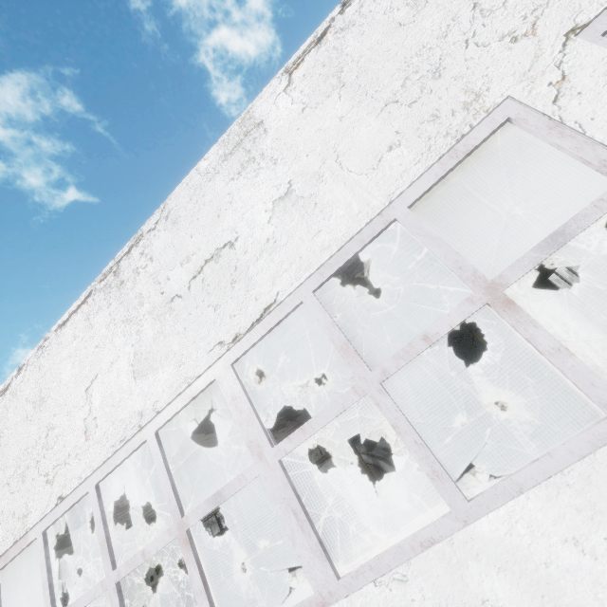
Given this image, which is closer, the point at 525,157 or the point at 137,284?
the point at 137,284

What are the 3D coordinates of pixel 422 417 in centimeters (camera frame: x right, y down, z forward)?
(734, 704, 1870)

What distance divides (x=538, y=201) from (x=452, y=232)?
17.4 feet

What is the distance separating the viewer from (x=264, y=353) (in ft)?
28.8

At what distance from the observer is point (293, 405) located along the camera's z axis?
15719 millimetres

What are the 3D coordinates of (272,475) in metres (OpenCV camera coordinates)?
(-0.31, 1.72, 3.04)

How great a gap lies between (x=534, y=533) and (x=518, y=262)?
6.46ft

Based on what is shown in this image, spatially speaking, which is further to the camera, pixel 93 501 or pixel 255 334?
pixel 93 501

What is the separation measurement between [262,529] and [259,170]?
1551 cm

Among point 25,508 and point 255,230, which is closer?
point 255,230

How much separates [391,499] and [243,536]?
315 inches

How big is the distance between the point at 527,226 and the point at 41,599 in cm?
2669

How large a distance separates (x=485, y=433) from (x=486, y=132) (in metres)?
17.5

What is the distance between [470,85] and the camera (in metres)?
2.98

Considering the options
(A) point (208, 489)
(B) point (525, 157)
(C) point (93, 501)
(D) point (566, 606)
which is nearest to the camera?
(D) point (566, 606)

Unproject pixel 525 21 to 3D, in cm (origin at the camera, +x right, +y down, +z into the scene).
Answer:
(211, -268, 288)

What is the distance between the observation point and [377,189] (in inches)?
125

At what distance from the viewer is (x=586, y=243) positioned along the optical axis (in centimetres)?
1185

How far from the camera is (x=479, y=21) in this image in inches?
122

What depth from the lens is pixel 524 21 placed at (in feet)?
9.46

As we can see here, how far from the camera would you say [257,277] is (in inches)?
143

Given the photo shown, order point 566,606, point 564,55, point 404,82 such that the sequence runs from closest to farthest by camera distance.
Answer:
1. point 566,606
2. point 564,55
3. point 404,82

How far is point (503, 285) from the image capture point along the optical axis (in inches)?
98.9
